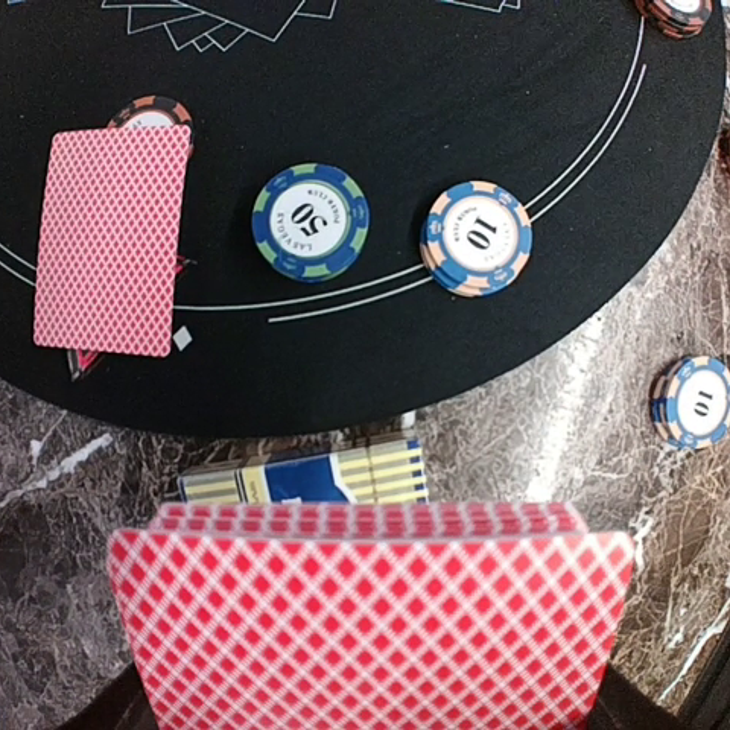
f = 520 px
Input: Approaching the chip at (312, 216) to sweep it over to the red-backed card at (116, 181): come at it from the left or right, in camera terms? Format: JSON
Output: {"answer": "right"}
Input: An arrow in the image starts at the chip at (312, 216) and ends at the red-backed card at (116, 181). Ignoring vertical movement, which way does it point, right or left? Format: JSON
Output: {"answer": "left"}
